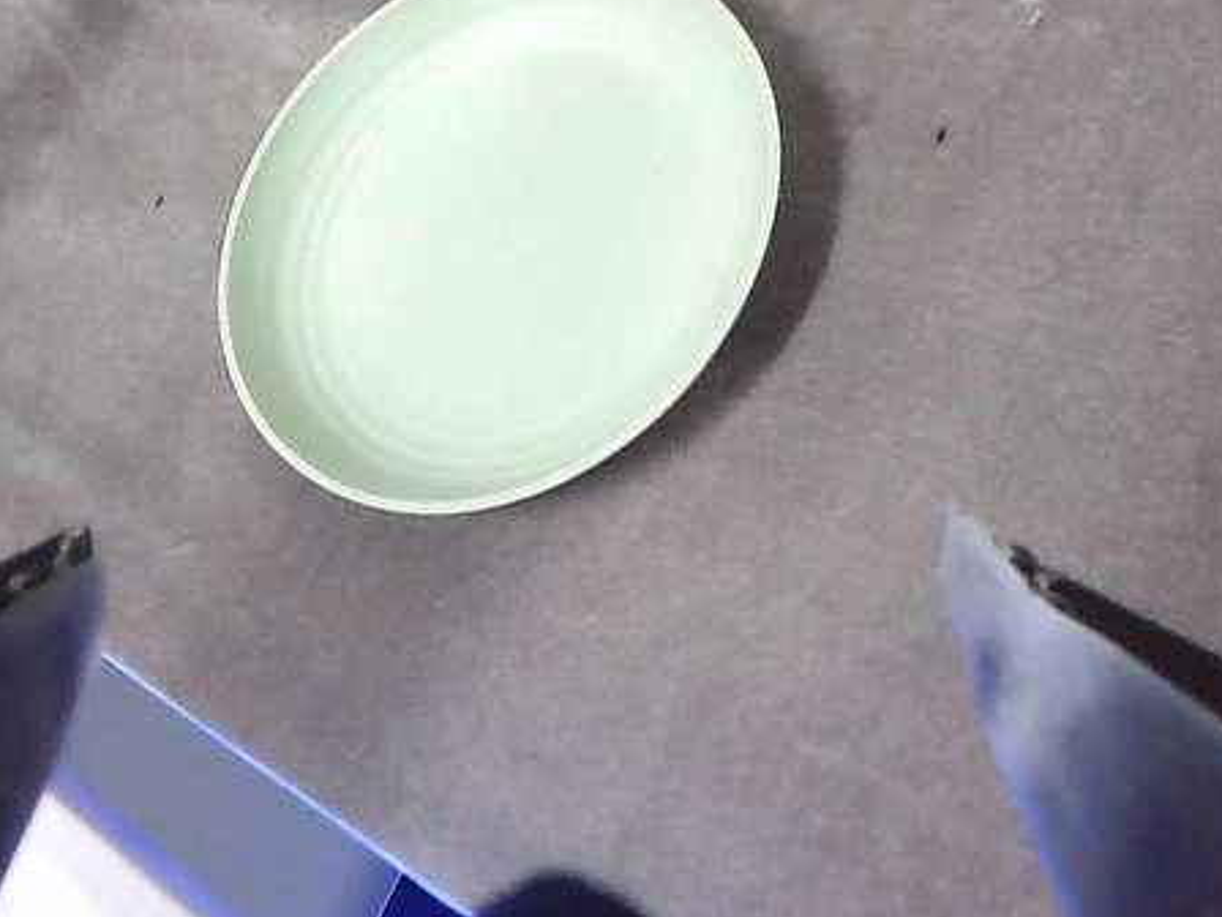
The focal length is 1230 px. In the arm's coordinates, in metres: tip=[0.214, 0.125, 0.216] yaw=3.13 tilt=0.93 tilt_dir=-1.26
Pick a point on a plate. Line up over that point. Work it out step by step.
Plate: pixel (503, 219)
Going straight down, the gripper lands at: (855, 807)
Offset right in the picture ~ -0.093 m
Offset up in the picture ~ 0.186 m
Picture right, in the arm's axes = (cos(yaw), sin(yaw)) = (cos(3.13), sin(3.13)) = (-1.000, 0.012)
Picture up, in the arm's axes = (-sin(yaw), cos(yaw)) = (-0.012, -1.000)
Move = offset right * picture right + offset up * picture up = -0.093 * (-1.000, 0.012) + 0.186 * (-0.012, -1.000) = (0.091, -0.187) m
New position = tip + move = (0.214, 0.125) + (0.091, -0.187) = (0.305, -0.062) m
Length of the move = sqrt(0.091**2 + (-0.187)**2) = 0.208 m
Lined up before the move (within 0.02 m)? 0.208 >= 0.02, so no
